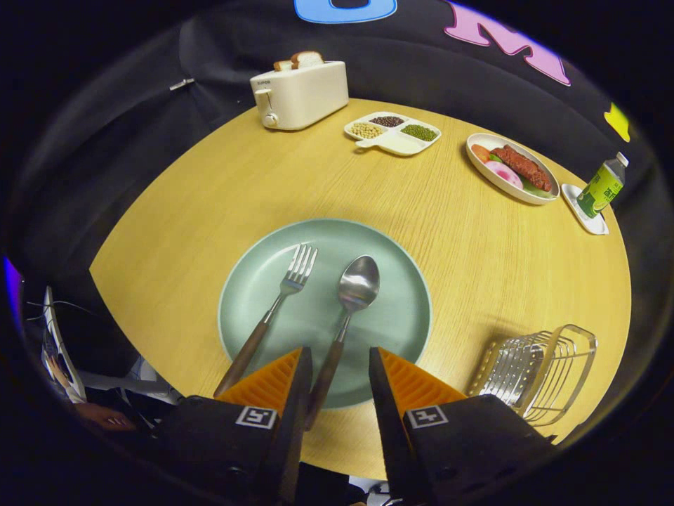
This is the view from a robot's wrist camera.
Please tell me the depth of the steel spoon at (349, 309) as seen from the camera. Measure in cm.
The steel spoon at (349, 309) sits about 20.8 cm away.
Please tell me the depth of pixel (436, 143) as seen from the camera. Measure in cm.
Pixel (436, 143) sits about 36.2 cm away.
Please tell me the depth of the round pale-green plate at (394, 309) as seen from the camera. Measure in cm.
The round pale-green plate at (394, 309) sits about 21.0 cm away.
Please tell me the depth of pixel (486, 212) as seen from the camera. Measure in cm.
Pixel (486, 212) sits about 26.8 cm away.
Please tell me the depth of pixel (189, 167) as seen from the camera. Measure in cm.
Pixel (189, 167) sits about 39.4 cm away.
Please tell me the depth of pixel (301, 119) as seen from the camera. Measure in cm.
Pixel (301, 119) sits about 38.9 cm away.
